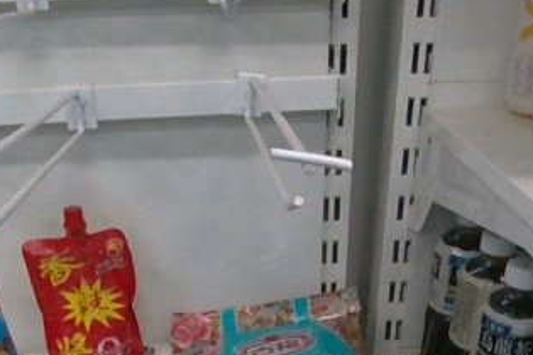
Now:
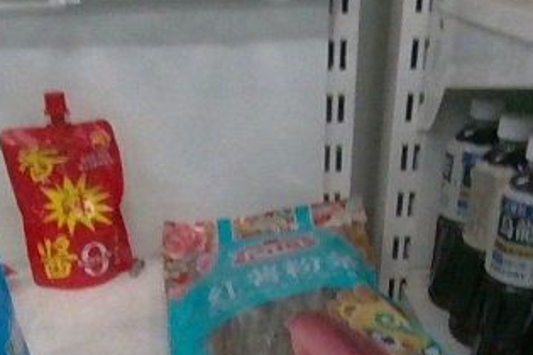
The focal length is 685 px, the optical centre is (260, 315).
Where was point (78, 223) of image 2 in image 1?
[94, 321]
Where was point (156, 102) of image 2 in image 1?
[165, 207]
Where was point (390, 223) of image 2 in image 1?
[382, 309]
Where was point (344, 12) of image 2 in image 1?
[339, 125]
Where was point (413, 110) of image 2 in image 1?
[404, 210]
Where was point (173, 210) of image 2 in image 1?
[180, 296]
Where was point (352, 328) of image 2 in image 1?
out of view
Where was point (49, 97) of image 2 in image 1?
[68, 211]
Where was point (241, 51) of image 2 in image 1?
[244, 162]
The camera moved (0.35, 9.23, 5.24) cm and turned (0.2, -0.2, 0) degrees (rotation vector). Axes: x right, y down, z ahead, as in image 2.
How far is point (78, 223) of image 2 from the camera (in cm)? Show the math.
In image 1: (94, 321)
Lens distortion: small
With the camera's turn undone = (94, 321) rotated by (-0.2, 0.2, 0) degrees = (97, 323)
Shift in y = 323 − 223 = 100 px
Pixels from centre = 323 − 315 = 8 px
Depth = (focal length × move down − pixels from centre × move ahead) / shift = (685 × 9.23 − 8 × 5.24) / 100 = (6322.55 − 41.92) / 100 = 6280.63 / 100 = 62.8 cm
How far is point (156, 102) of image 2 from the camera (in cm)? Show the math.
In image 1: (165, 207)
Lens distortion: small
With the camera's turn undone = (165, 207) rotated by (-0.2, 0.2, 0) degrees = (167, 210)
Shift in y = 210 − 102 = 108 px
Pixels from centre = 210 − 315 = -105 px
Depth = (focal length × move down − pixels from centre × move ahead) / shift = (685 × 9.23 − (-105) × 5.24) / 108 = (6322.55 − (-550.2)) / 108 = 6872.75 / 108 = 63.6 cm
